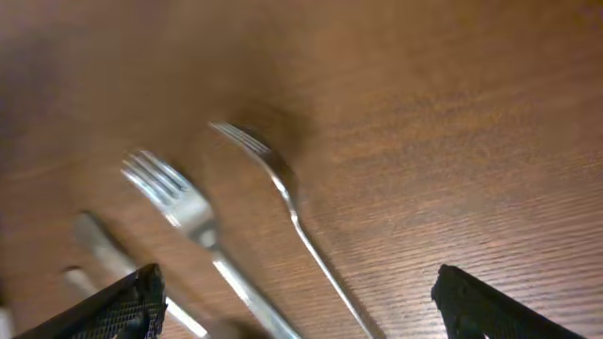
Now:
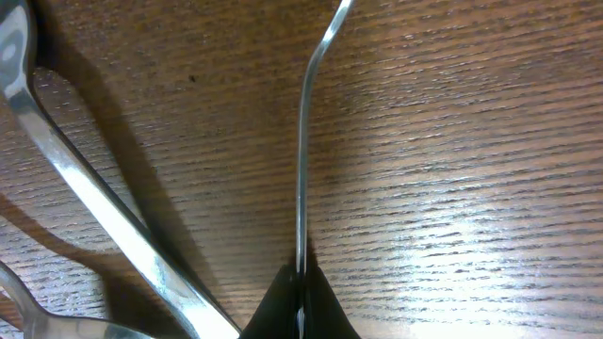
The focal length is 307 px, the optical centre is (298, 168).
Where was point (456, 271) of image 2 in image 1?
[405, 316]
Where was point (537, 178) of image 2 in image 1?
[430, 264]
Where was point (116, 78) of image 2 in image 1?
[243, 231]
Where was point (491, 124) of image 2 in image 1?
[403, 242]
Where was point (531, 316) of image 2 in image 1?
out of view
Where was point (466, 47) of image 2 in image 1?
[385, 212]
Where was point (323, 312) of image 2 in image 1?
on the gripper
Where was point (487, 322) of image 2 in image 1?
out of view
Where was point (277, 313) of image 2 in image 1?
on the gripper
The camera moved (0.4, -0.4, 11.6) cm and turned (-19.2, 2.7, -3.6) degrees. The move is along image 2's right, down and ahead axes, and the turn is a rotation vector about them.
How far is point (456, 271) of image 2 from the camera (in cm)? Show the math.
Match in image 1: (405, 316)
Lens distortion: small
Corrected for the turn = (405, 316) rotated by (19.2, -2.7, 3.6) degrees = (374, 207)
Shift in x = 374 - 456 = -82 px
Pixels from centre = 374 - 298 = 76 px
Depth = (focal length × move right - pixels from centre × move ahead) / shift = (307 × 0.4 - 76 × 11.6) / (-82) = (122.8 - 881.6) / (-82) = -758.8 / (-82) = 9.3 cm
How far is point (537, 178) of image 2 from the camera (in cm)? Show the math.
Match in image 1: (430, 264)
Lens distortion: small
Corrected for the turn = (430, 264) rotated by (19.2, -2.7, 3.6) degrees = (405, 165)
Shift in x = 405 - 537 = -132 px
Pixels from centre = 405 - 298 = 107 px
Depth = (focal length × move right - pixels from centre × move ahead) / shift = (307 × 0.4 - 107 × 11.6) / (-132) = (122.8 - 1241.2) / (-132) = -1118.4 / (-132) = 8.5 cm
